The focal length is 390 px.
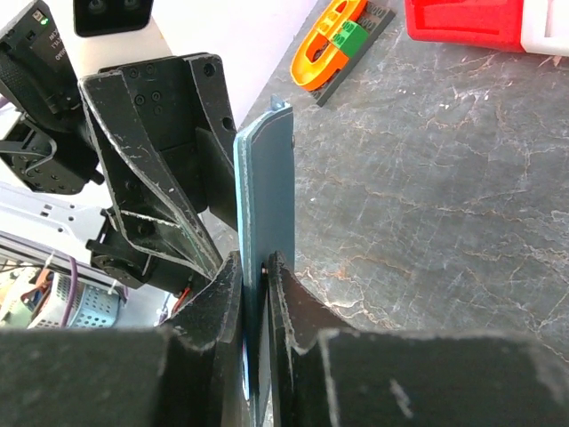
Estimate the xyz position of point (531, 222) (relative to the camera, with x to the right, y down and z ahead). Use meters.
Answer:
(0.131, 0.005, 0.212)

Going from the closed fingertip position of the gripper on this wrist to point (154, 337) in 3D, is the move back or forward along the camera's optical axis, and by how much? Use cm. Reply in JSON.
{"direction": "back", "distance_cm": 11.6}

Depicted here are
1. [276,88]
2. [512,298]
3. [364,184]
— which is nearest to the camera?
[512,298]

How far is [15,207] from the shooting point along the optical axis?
42.4 centimetres

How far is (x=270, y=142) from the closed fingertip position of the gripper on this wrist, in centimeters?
4.8

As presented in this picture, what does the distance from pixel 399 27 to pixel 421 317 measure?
1.018 ft

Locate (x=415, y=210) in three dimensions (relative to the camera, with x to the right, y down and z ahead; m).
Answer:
(0.093, -0.002, 0.281)

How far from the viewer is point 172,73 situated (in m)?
0.217

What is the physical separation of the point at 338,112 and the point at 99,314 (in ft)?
2.197

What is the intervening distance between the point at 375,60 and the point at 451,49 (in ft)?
0.343

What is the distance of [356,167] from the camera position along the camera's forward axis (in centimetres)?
36.1

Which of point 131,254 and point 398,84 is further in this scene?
point 131,254

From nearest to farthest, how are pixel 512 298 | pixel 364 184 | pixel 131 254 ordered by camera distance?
pixel 512 298 < pixel 364 184 < pixel 131 254

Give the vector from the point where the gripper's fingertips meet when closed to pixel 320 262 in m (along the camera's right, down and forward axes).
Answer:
(0.042, 0.026, 0.192)

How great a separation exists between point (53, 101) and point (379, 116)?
27.3cm

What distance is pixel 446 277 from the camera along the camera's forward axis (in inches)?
9.34

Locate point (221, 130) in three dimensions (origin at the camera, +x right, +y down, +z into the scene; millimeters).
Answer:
(-36, -48, 221)

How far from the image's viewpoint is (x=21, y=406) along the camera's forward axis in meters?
0.029

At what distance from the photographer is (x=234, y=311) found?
3.43 inches

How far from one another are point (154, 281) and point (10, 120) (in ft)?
0.865

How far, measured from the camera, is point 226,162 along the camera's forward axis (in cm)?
21.7

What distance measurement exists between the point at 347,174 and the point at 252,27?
0.491 m

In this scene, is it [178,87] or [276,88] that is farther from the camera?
[276,88]

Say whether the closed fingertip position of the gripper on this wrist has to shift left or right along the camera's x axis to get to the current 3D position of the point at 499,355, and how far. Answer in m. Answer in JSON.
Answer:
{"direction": "right", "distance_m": 0.029}

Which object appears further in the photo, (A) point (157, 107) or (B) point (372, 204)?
(B) point (372, 204)

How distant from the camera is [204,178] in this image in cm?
24.5

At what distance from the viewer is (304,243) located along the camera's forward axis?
375 mm
